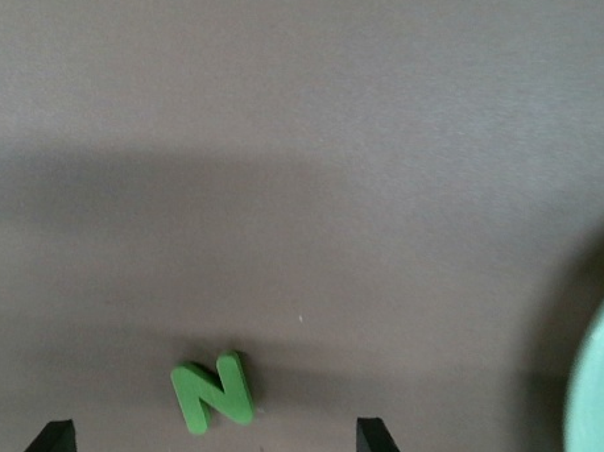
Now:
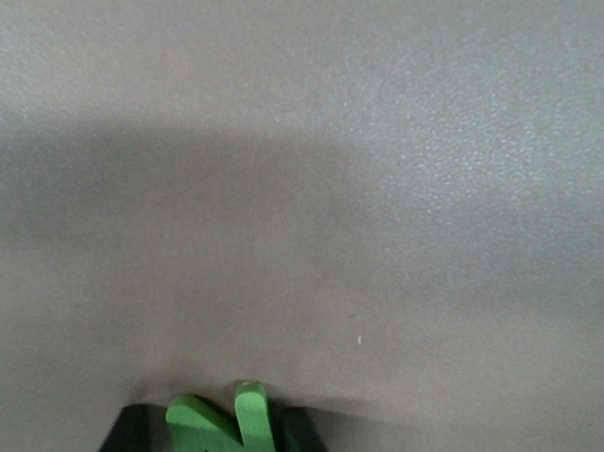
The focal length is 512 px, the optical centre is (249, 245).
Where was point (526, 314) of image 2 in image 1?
[421, 292]
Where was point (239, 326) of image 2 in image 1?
[222, 303]
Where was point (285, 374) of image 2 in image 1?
[255, 336]
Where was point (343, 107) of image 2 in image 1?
[288, 153]
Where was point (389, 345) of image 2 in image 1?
[326, 315]
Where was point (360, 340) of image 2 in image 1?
[306, 312]
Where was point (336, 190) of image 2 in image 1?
[285, 209]
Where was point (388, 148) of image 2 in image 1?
[319, 179]
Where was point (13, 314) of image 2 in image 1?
[69, 297]
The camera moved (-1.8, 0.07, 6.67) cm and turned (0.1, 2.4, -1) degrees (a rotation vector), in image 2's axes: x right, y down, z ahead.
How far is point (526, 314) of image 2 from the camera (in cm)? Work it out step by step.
Same point in image 1: (421, 292)
Lens distortion: small
Corrected for the turn = (421, 292) rotated by (-0.1, -2.4, 1) degrees = (397, 295)
Disparity in x = 397 - 526 = -129 px
Pixels from centre = 397 - 249 = 148 px
Depth = (focal length * move right - pixels from centre * move ahead) / disparity = (512 * (-1.8) - 148 * 6.67) / (-129) = (-921.6 - 987.16) / (-129) = -1908.76 / (-129) = 14.8 cm
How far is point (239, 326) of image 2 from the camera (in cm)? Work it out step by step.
Same point in image 1: (222, 303)
Lens distortion: small
Corrected for the turn = (222, 303) rotated by (-0.1, -2.4, 1) degrees = (199, 303)
Disparity in x = 199 - 239 = -40 px
Pixels from centre = 199 - 249 = -50 px
Depth = (focal length * move right - pixels from centre * move ahead) / disparity = (512 * (-1.8) - (-50) * 6.67) / (-40) = (-921.6 - (-333.5)) / (-40) = -588.1 / (-40) = 14.7 cm
